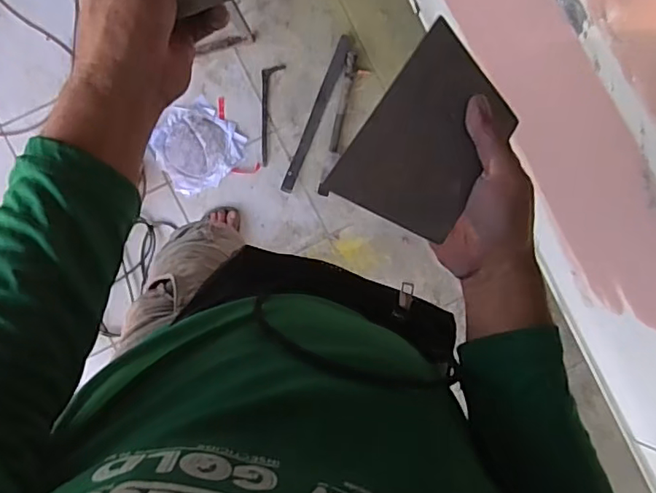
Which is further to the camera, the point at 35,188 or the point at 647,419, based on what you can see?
the point at 647,419

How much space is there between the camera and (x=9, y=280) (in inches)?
12.17

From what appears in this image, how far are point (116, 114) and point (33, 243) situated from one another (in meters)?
0.091

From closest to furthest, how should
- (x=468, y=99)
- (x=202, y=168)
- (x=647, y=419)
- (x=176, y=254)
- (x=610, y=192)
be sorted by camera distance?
(x=468, y=99) → (x=176, y=254) → (x=610, y=192) → (x=647, y=419) → (x=202, y=168)

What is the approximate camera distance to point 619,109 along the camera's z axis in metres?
0.684

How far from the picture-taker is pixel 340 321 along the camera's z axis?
406 millimetres

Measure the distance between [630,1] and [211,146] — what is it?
3.445 feet

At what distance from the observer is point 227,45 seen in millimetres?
1446

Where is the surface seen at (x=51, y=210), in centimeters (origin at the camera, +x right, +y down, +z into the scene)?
(-16.2, -2.1, 32.0)

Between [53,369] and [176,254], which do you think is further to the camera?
[176,254]

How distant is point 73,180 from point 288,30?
1262mm

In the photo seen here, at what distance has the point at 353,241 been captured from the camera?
1.466 metres

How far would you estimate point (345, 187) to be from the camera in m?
0.380

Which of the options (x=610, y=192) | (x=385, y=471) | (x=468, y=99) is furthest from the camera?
(x=610, y=192)

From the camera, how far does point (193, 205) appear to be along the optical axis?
145.1 centimetres

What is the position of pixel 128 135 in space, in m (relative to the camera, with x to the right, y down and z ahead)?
(-0.127, -0.071, 0.348)

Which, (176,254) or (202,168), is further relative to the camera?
(202,168)

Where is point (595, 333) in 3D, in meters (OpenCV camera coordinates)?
(0.484, 0.158, 0.990)

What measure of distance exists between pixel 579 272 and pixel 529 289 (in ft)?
2.078

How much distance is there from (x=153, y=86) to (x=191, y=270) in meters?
0.299

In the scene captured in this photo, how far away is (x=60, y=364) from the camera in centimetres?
33.3

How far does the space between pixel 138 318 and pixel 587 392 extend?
1285 millimetres

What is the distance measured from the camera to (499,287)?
40.3 cm
